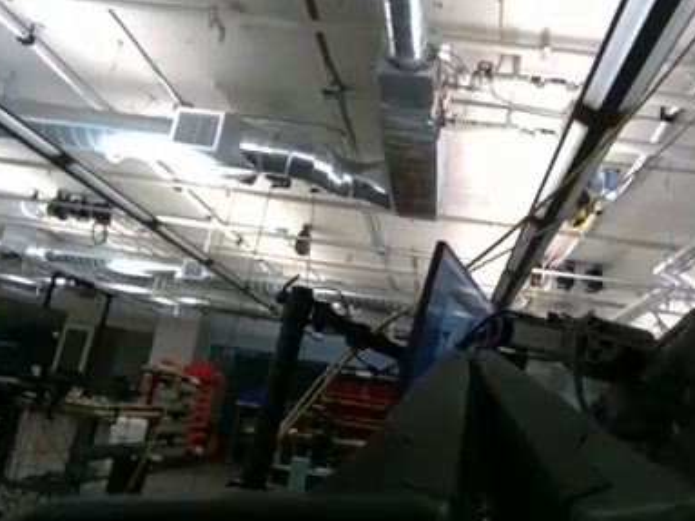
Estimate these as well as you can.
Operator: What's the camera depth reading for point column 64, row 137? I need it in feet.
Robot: about 11.3 ft
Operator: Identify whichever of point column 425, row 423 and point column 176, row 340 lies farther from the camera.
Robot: point column 176, row 340
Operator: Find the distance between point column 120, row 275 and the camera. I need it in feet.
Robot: about 16.2 ft
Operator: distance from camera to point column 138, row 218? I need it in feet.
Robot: about 15.5 ft
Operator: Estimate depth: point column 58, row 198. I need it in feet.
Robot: about 15.6 ft
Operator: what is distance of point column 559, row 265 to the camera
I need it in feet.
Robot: about 14.3 ft
